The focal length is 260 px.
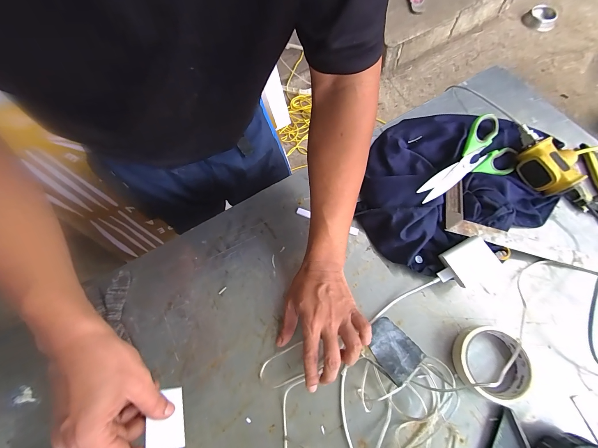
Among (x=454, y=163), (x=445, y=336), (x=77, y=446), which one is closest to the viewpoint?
(x=77, y=446)

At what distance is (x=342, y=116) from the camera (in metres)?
0.28

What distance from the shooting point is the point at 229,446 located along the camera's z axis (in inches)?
13.27

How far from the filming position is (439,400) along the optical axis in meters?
0.34

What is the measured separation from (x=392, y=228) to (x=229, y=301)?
0.27 m

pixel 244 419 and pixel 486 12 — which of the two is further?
pixel 486 12

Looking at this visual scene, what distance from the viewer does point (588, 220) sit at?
432mm

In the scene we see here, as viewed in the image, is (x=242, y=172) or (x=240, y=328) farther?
(x=242, y=172)

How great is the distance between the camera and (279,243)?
1.424 feet

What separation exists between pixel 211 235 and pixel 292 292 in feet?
0.59

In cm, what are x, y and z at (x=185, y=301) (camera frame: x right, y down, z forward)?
(-17.8, 12.2, 40.9)

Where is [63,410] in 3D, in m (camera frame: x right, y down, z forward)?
(-0.195, 0.154, 0.216)

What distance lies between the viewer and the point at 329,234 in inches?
13.12

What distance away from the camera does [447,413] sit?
0.34 metres

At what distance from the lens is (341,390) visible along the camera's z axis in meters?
0.36

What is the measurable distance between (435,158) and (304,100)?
1.29m

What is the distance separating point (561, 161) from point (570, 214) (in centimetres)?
10.2

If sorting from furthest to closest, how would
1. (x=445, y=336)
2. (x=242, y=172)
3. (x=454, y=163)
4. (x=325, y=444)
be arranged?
1. (x=242, y=172)
2. (x=454, y=163)
3. (x=445, y=336)
4. (x=325, y=444)

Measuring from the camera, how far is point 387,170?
0.45 metres

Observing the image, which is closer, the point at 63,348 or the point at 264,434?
the point at 63,348

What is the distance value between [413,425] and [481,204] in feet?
1.08

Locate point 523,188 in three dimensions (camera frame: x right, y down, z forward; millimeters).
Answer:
(374, -59, 434)

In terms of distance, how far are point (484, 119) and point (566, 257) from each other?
256 mm
